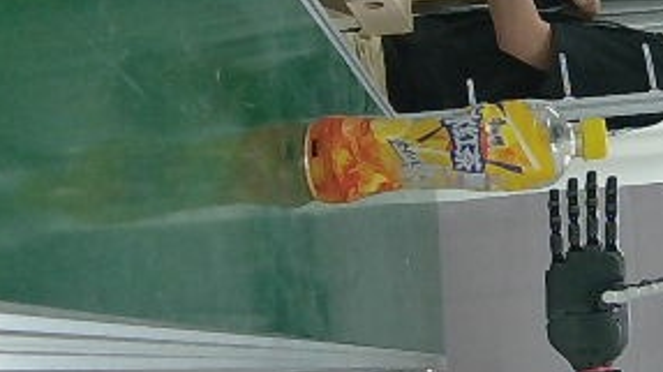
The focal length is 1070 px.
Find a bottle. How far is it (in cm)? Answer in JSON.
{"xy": [516, 144], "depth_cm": 81.4}
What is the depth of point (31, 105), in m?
0.36
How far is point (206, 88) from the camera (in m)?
0.55
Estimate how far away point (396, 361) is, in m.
1.10
